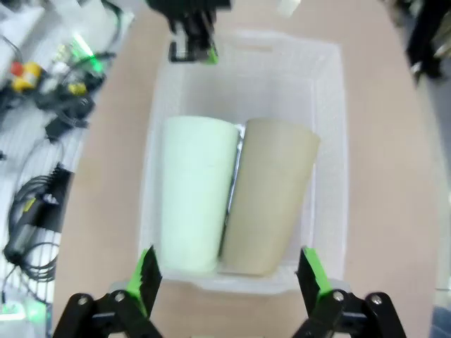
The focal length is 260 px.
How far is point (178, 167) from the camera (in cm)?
24.0
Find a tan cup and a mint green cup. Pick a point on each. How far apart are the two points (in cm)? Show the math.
Tan cup: pixel (271, 204), depth ≈ 23.8 cm
Mint green cup: pixel (198, 211), depth ≈ 24.4 cm
Gap in the image plane ≈ 7.0 cm
Depth gap = 24.4 - 23.8 = 0.6 cm
Straight-line distance = √(gap in the image plane² + depth gap²) = √(7.0² + 0.6²) = 7.0 cm
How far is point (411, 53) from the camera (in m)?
1.280
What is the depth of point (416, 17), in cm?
158.1
